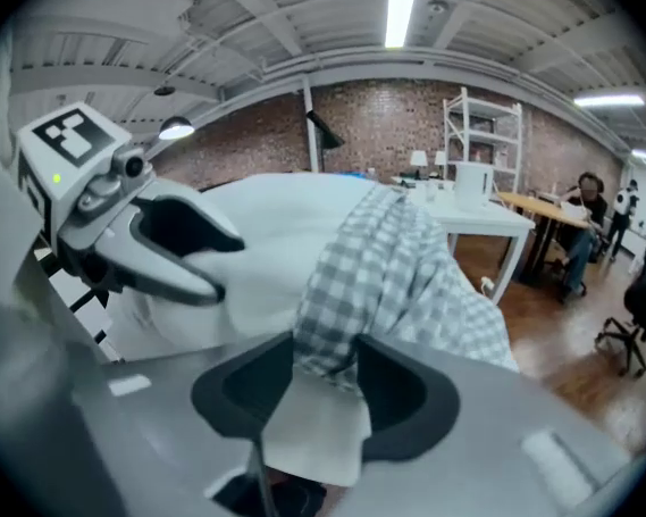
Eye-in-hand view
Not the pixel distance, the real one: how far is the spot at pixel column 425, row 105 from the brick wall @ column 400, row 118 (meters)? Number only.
0.48
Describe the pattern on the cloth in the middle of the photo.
It has a grey and white checkered pattern.
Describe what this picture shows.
Robot grippers are near a checkered cloth on a white surface, in a workshop-like room with a brick wall, tables, shelves and people in the background.
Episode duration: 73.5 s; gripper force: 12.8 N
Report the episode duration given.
73.5 s
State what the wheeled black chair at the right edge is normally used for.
Sitting on
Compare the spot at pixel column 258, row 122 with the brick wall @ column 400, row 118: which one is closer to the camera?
brick wall @ column 400, row 118
